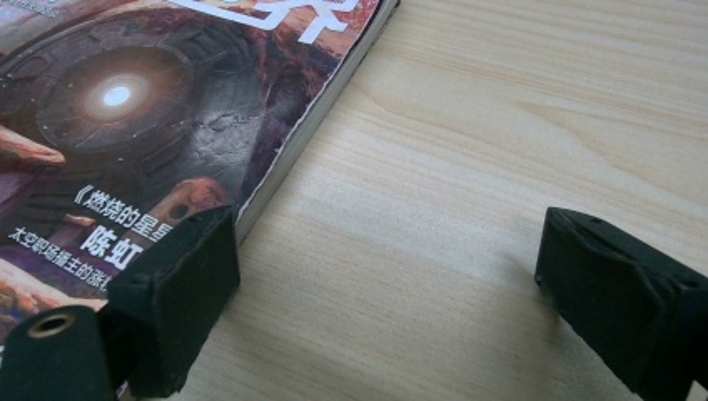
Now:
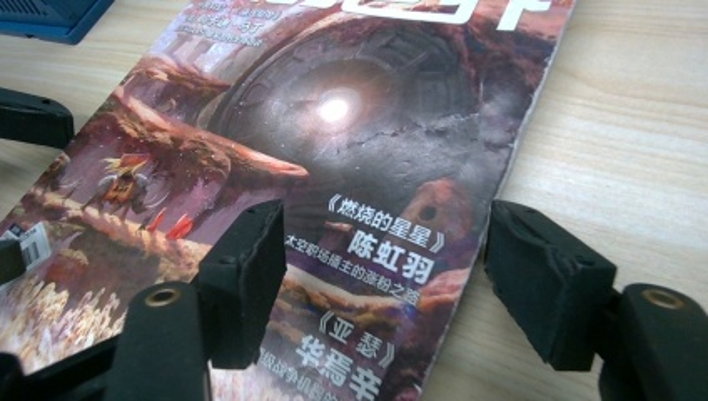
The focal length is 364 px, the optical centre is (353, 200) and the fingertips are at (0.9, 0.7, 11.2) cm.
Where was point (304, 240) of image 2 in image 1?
[34, 234]
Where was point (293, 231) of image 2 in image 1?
[24, 223]
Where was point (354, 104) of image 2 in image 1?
[140, 92]
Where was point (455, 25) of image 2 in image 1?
[261, 30]
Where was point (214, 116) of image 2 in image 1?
out of view
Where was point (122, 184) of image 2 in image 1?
out of view
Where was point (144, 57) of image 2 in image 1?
out of view
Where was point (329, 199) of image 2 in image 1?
[79, 190]
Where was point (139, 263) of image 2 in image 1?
out of view
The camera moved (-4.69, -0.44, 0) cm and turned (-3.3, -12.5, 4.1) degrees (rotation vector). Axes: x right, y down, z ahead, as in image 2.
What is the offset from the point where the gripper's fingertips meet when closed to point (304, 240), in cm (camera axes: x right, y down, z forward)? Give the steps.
Match in image 1: (34, 234)
Lens distortion: small
Without the rotation = (34, 234) rotated by (3.3, 12.5, -4.1) degrees = (156, 226)
Shift in x = 156 - 304 = -148 px
Pixels from centre = 156 - 353 = -197 px
Depth = (focal length · move right - pixels from centre · move ahead) / shift = (364 · (-4.69) - (-197) · 0) / (-148) = (-1707.16 - 0) / (-148) = -1707.16 / (-148) = 11.5 cm
Right of the camera = (x - centre x) · depth / focal length = (304 - 353) · 11.5 / 364 = -1.5 cm
Down from the camera = (y - centre y) · depth / focal length = (240 - 200) · 11.5 / 364 = 1.3 cm
From the fingertips = (right, down, depth) - fingertips = (-1.5, 1.3, 11.5) - (0.9, 0.7, 11.2) = (-2.4, 0.6, 0.3) cm
Between the fingers? maybe
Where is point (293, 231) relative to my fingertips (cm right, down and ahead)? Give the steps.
Match in image 1: (24, 223)
Lens distortion: small
Without the rotation = (24, 223) rotated by (3.3, 12.5, -4.1) degrees = (148, 218)
Shift in x = 148 - 293 = -145 px
Pixels from centre = 148 - 353 = -205 px
Depth = (focal length · move right - pixels from centre · move ahead) / shift = (364 · (-4.69) - (-205) · 0) / (-145) = (-1707.16 - 0) / (-145) = -1707.16 / (-145) = 11.8 cm
Right of the camera = (x - centre x) · depth / focal length = (293 - 353) · 11.8 / 364 = -1.9 cm
Down from the camera = (y - centre y) · depth / focal length = (231 - 200) · 11.8 / 364 = 1.0 cm
From the fingertips = (right, down, depth) - fingertips = (-1.9, 1.0, 11.8) - (0.9, 0.7, 11.2) = (-2.8, 0.3, 0.6) cm
Between the fingers? maybe
